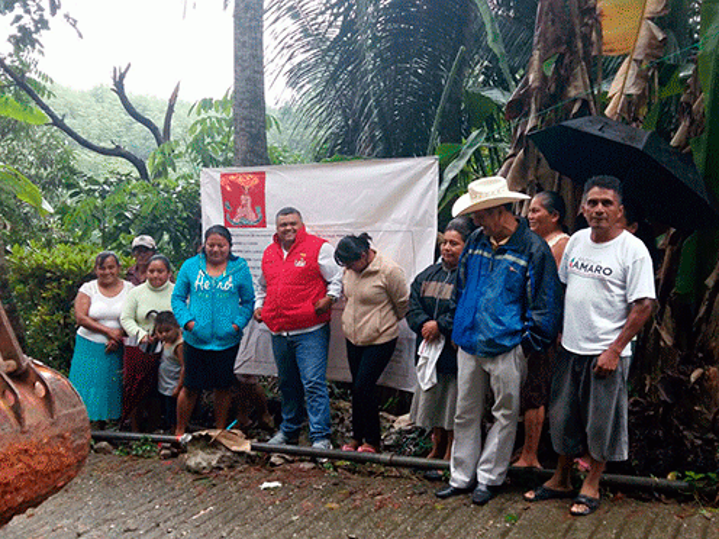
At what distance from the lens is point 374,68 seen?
9237 millimetres

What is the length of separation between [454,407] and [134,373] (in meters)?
2.97

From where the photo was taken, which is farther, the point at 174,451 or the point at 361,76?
the point at 361,76

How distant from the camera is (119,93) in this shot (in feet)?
43.9

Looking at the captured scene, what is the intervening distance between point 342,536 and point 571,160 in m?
2.66

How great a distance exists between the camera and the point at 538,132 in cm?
510

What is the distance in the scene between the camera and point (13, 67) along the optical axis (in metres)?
14.0

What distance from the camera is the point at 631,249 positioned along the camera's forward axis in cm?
432

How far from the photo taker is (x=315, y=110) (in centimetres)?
1012

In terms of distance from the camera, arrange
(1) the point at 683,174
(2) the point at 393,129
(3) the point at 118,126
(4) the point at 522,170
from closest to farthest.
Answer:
(1) the point at 683,174, (4) the point at 522,170, (2) the point at 393,129, (3) the point at 118,126

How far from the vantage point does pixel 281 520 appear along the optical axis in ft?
15.9

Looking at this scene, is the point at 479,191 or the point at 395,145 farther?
the point at 395,145

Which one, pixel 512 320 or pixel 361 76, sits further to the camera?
pixel 361 76

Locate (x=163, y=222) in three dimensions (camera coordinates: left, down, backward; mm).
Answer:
(2352, -564, -10100)

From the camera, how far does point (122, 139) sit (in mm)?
44296

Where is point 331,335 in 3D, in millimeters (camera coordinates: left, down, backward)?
(225, 525, -6690)

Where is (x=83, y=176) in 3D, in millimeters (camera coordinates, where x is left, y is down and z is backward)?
(4163, -1410, -12736)

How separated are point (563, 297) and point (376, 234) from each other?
81.5 inches

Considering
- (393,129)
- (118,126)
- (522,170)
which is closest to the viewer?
(522,170)

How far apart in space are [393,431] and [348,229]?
1.62 m

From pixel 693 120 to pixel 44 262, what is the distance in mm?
5971

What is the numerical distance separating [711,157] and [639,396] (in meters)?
1.52

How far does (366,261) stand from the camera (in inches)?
237
